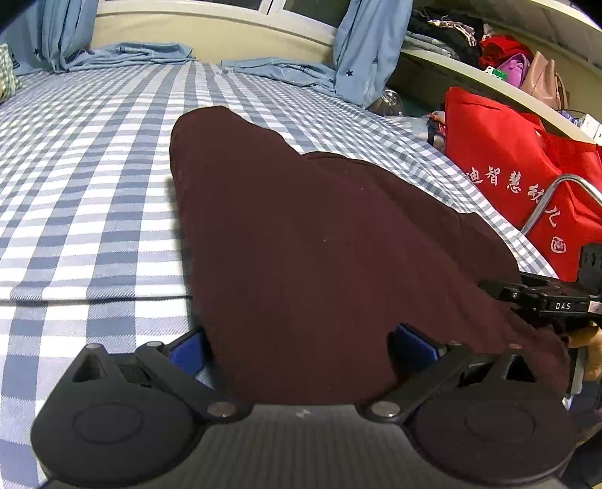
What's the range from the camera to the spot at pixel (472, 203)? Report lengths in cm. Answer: ~53.9 centimeters
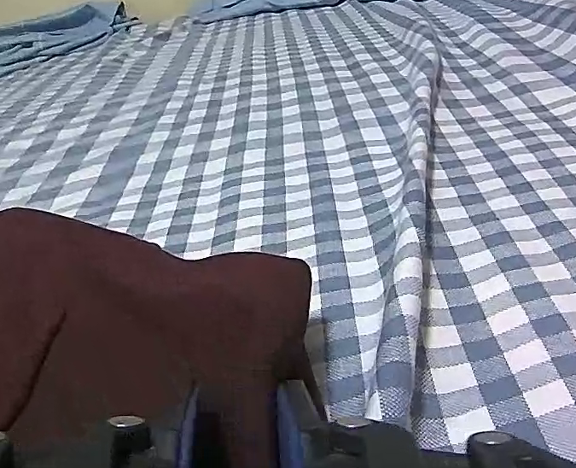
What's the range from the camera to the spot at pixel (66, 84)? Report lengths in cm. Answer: ~90.9 centimeters
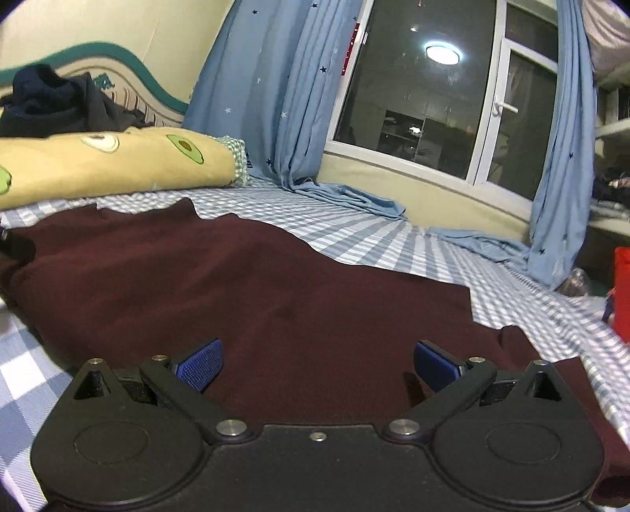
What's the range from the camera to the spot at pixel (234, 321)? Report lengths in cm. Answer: ~19.0 centimeters
